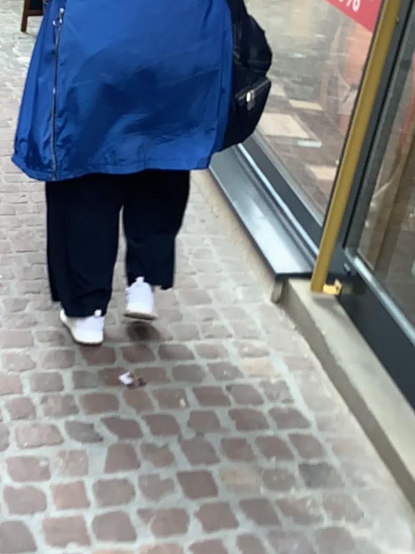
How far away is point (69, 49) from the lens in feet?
7.44

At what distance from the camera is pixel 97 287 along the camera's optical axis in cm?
277

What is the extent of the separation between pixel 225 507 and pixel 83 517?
1.03 feet

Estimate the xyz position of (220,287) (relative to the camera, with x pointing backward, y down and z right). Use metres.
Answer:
(-3.21, 0.03, 0.04)

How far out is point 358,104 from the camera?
112 inches

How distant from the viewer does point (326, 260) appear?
9.92 ft

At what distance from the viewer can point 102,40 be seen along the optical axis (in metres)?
2.23

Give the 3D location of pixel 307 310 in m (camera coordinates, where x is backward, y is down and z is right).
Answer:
(-3.01, 0.10, 0.31)

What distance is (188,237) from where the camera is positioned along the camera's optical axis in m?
3.58

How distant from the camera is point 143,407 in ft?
8.21

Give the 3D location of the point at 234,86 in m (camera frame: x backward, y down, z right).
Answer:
(-2.42, -0.48, 0.07)

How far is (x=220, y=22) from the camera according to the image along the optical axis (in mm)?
2327

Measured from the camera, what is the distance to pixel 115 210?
2.61m
